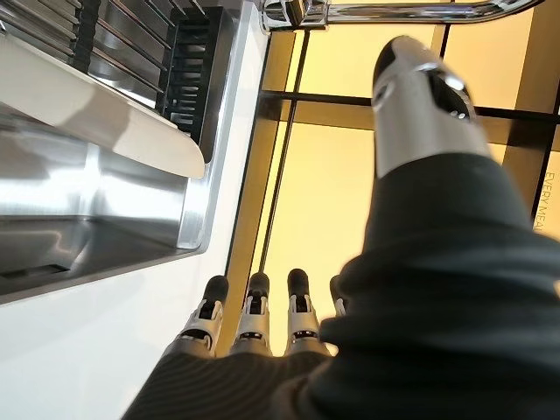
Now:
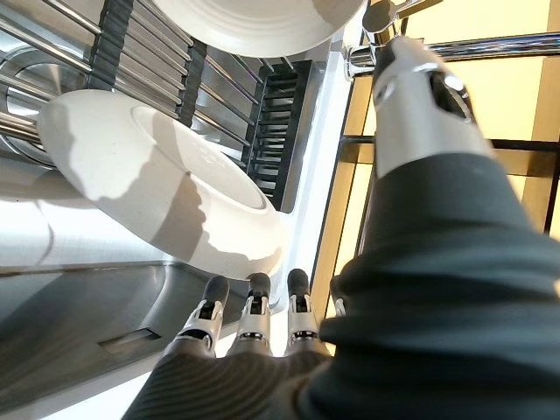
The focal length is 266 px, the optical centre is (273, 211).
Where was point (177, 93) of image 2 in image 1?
[71, 27]
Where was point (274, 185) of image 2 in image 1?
[189, 134]
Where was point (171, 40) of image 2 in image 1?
out of view
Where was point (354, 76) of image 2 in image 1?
[271, 30]
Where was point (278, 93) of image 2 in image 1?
[192, 39]
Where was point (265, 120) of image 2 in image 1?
[180, 67]
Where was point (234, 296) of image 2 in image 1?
[152, 240]
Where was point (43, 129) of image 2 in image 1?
out of view
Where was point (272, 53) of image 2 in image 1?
out of view
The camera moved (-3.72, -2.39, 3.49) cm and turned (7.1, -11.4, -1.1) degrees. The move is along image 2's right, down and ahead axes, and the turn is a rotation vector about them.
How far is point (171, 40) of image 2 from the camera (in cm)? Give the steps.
Match in image 1: out of view, so can't triangulate
Depth by eye: about 25.9 cm
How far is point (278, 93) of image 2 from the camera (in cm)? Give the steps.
Match in image 1: (192, 39)
Lens distortion: small
With the camera's turn undone = (192, 39) rotated by (-7.1, 11.4, 1.1) degrees = (253, 87)
Parallax in x = 253 - 278 = -25 px
Pixels from centre = 253 - 273 = -20 px
Depth = (focal length * move right - pixels from centre * move ahead) / parallax = (266 * (-3.72) - (-20) * 3.49) / (-25) = (-989.52 - (-69.8)) / (-25) = -919.72 / (-25) = 36.8 cm
